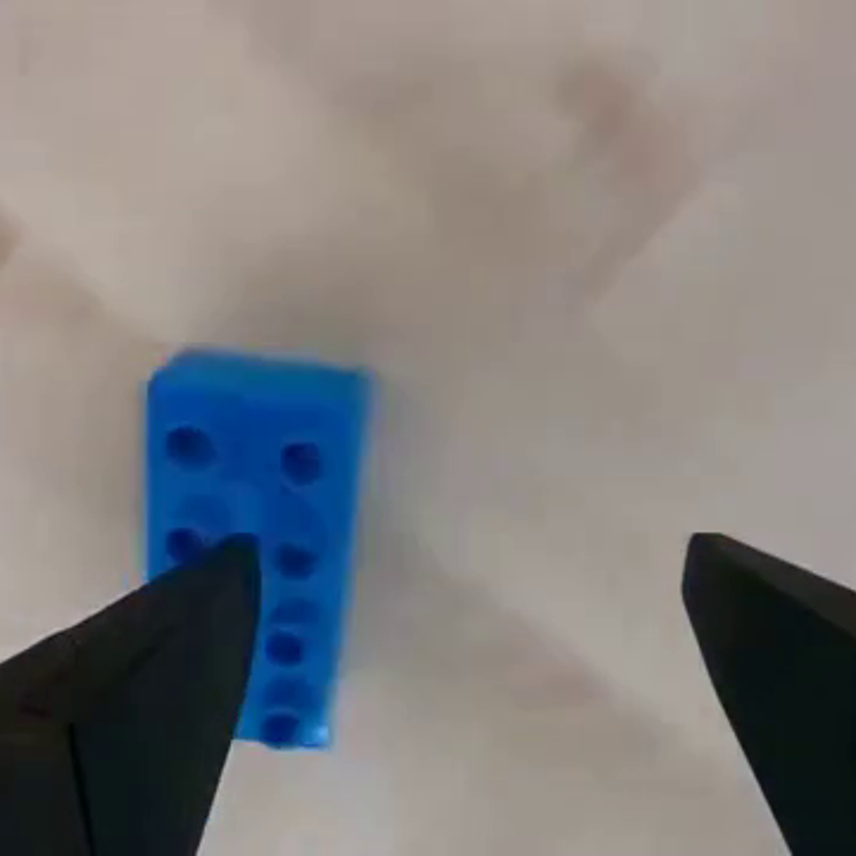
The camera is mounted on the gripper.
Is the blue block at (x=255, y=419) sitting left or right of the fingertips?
That's left.
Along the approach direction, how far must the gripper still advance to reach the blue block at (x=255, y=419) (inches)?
0.3 in in the pointing direction.
